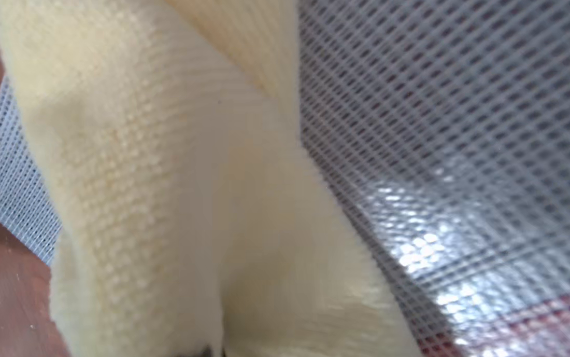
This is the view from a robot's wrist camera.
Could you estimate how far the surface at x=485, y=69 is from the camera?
About 8.5 centimeters from the camera.
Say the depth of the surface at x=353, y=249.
10.3 centimeters.
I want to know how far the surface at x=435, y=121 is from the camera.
The camera is 9.2 centimeters from the surface at x=435, y=121.
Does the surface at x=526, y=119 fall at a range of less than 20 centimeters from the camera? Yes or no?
Yes
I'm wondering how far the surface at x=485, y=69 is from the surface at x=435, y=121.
1.4 centimeters or so.
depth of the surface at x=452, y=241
The camera is 10.7 centimeters from the surface at x=452, y=241.
